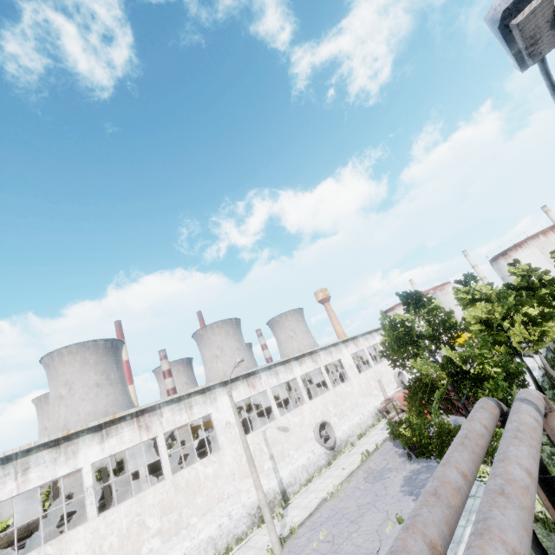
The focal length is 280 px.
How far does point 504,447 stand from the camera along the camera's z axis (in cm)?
512

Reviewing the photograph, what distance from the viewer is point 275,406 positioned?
2483 centimetres

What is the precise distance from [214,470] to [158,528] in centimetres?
427

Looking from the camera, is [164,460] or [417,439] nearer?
[417,439]

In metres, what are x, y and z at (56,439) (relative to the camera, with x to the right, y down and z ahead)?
(-12.23, 8.96, 15.38)

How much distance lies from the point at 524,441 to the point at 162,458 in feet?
63.7

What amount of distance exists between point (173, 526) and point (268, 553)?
588 centimetres

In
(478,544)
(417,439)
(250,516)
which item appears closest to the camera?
(478,544)

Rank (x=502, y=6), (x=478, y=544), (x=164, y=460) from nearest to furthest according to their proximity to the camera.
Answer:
(x=502, y=6) < (x=478, y=544) < (x=164, y=460)

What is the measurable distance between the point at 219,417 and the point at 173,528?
6621 mm

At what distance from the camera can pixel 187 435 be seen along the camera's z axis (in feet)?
103

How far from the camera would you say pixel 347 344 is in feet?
118

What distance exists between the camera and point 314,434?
25.8 metres

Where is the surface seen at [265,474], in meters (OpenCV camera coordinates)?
(-0.90, 15.13, 21.28)

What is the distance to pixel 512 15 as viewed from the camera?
2525 millimetres

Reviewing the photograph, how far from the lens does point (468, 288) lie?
20.5m

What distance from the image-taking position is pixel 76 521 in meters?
26.5

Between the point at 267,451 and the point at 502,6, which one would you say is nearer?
the point at 502,6

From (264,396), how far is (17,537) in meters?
30.0

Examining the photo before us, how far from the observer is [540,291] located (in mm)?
40594

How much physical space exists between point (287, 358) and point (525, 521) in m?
24.8

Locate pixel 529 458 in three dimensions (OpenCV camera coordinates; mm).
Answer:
(4404, 3161, 4852)

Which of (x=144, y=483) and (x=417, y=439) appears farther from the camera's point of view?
(x=144, y=483)
